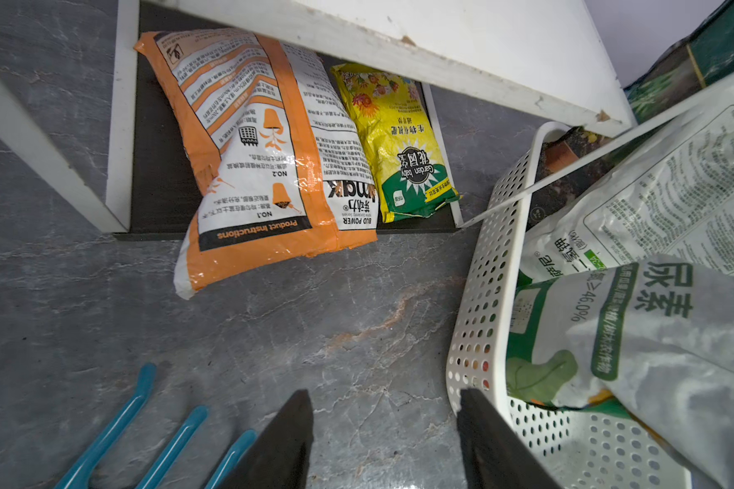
Image-space vertical direction needed to move the white perforated plastic basket @ (599,453) onto the orange bag @ (273,147): up or down?
up
Which horizontal direction does the white perforated plastic basket @ (599,453) take toward the orange bag @ (273,147) in this image, right or left?
left
Imagine the robot picked up the orange bag @ (273,147) and placed it at the white perforated plastic basket @ (599,453). Would it have moved the object closer to the camera or farther from the camera?
farther
